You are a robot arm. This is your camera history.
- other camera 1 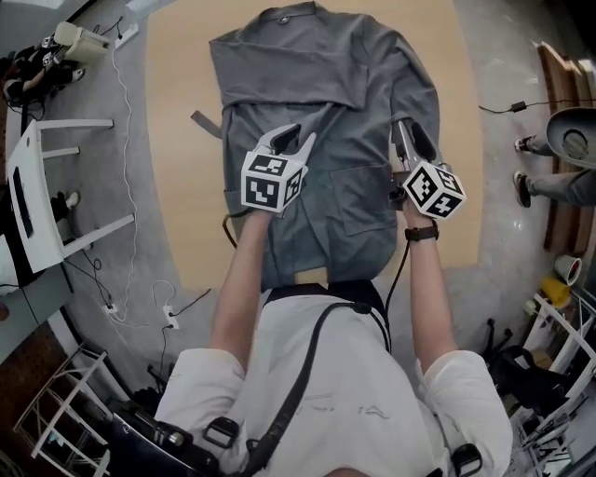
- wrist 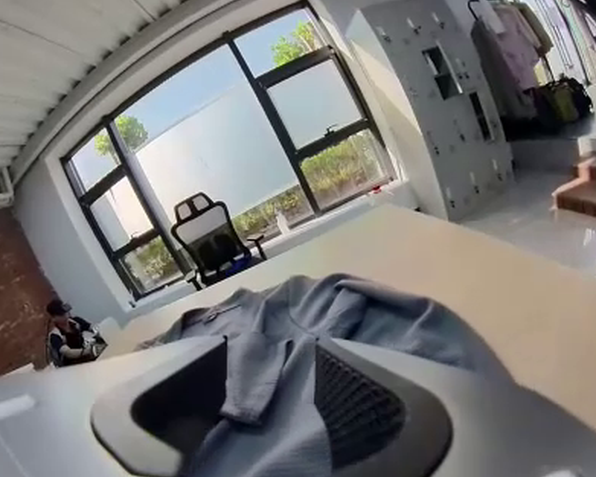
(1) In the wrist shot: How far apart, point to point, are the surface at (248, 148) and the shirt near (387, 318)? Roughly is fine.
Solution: about 2.2 metres
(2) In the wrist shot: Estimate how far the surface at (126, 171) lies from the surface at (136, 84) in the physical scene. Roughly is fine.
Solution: about 1.0 metres
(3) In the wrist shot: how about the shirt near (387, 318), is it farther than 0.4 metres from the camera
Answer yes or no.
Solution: no
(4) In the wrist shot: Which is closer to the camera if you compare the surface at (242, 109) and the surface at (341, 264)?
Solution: the surface at (341, 264)
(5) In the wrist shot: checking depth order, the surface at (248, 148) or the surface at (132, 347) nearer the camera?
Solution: the surface at (132, 347)
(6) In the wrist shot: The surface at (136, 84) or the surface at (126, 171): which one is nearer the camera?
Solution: the surface at (136, 84)
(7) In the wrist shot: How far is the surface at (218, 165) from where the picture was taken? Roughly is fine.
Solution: about 2.2 metres
